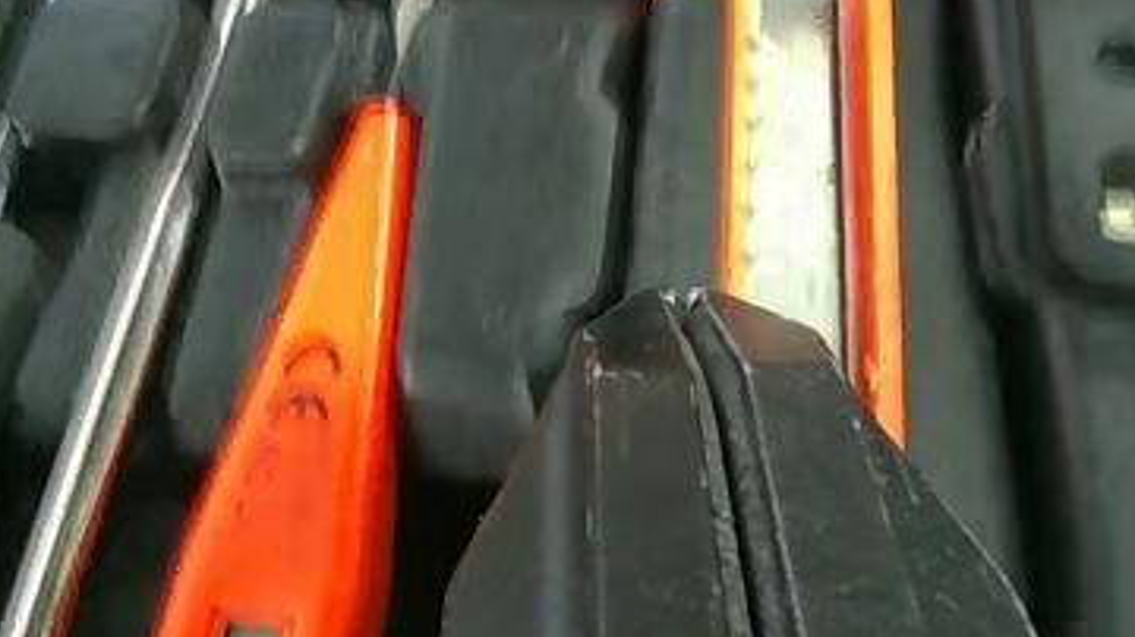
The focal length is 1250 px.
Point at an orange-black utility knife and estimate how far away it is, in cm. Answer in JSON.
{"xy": [789, 80], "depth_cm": 11.9}
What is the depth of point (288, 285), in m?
0.11
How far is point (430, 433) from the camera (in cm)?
10.7
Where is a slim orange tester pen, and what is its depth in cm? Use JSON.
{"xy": [282, 588], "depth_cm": 9.7}
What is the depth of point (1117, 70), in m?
0.11
